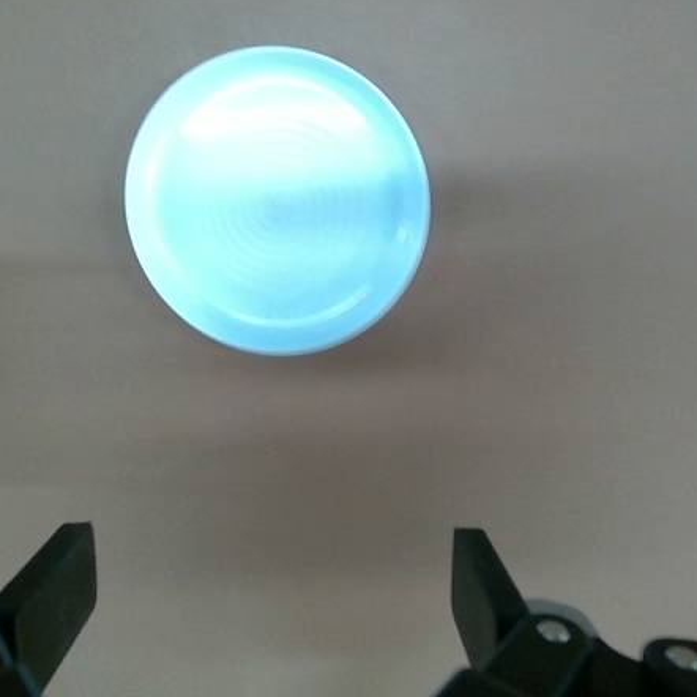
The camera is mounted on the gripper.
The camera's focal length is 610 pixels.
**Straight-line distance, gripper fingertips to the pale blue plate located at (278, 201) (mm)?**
I estimate 261 mm.

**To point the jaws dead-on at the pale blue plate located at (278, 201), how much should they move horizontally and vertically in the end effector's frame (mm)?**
It's 13 mm to the left and 109 mm up in the gripper's frame.

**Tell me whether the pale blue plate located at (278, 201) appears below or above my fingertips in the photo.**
The pale blue plate located at (278, 201) appears above the fingertips in the photo.

